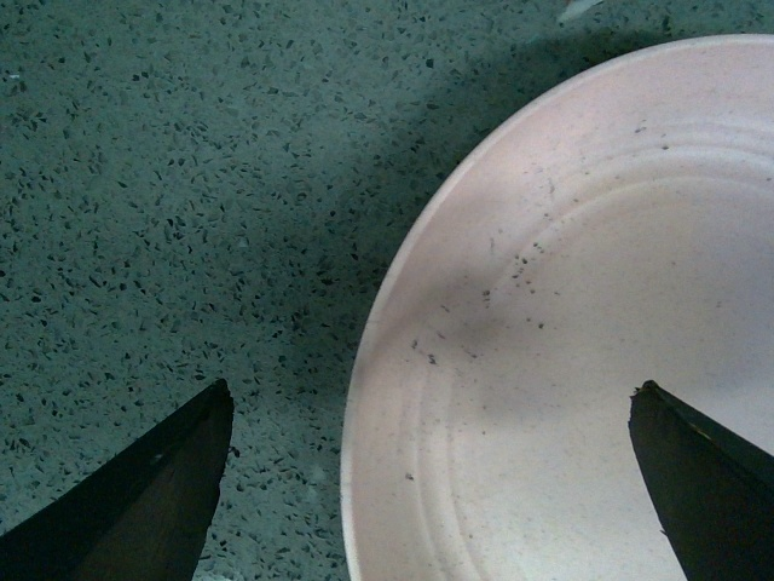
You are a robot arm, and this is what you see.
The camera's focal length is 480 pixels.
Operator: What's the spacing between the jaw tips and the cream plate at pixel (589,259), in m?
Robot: 0.078
